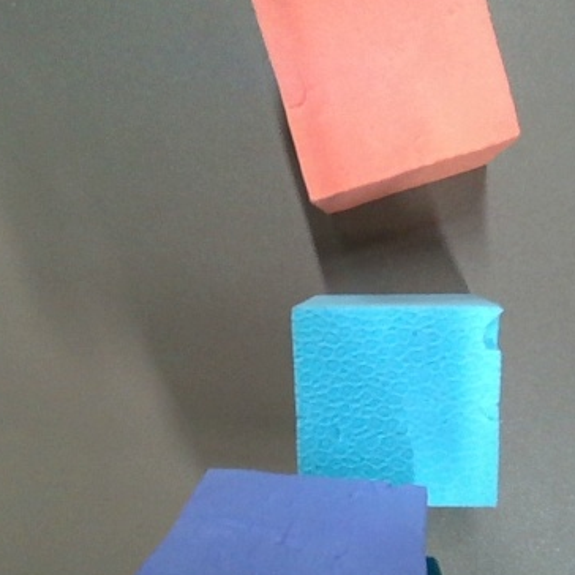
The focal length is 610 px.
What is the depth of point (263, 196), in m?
0.227
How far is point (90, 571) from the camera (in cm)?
26.1
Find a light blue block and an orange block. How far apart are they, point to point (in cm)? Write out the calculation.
Light blue block: pixel (397, 372), depth ≈ 17.3 cm
Orange block: pixel (389, 75), depth ≈ 16.0 cm
Gap in the image plane ≈ 7.8 cm
Depth gap = 17.3 - 16.0 = 1.3 cm
Distance = √(gap in the image plane² + depth gap²) = √(7.8² + 1.3²) = 7.9 cm
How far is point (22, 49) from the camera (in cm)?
22.4
